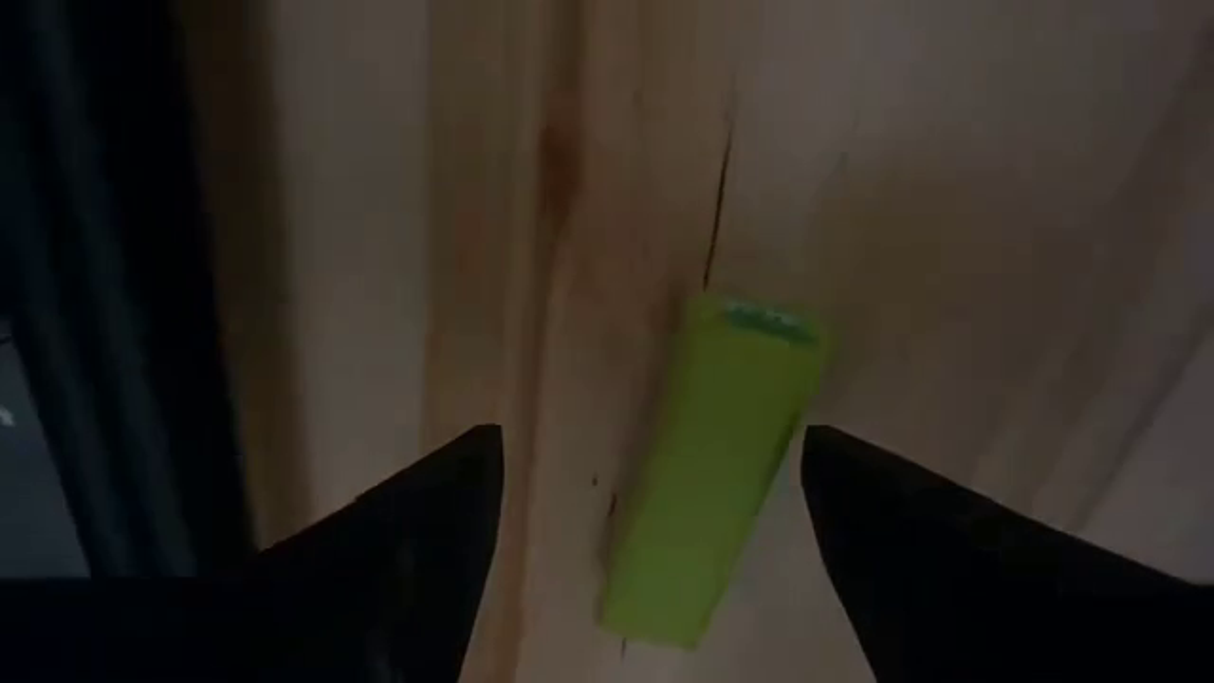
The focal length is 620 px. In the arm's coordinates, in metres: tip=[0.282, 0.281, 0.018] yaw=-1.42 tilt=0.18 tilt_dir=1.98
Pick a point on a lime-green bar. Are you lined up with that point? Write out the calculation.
Lime-green bar: at (708, 473)
Spot straight below the gripper: (668, 454)
Error right in the image ≈ 0.008 m
Error up in the image ≈ -0.001 m
Image right, in the arm's axes = (cos(yaw), sin(yaw)) = (cos(-1.42), sin(-1.42)) = (0.150, -0.989)
Image up, in the arm's axes = (-sin(yaw), cos(yaw)) = (0.989, 0.150)
Move = error right × image right + error up × image up = 0.008 × (0.150, -0.989) + (-0.001) × (0.989, 0.150) = (0.000, -0.008) m
Target = tip + move = (0.282, 0.281) + (0.000, -0.008) = (0.282, 0.273) m
Distance to move = √(0.000² + (-0.008)²) = 0.008 m
Lined up (within 0.02 m)? 0.008 < 0.02, so yes
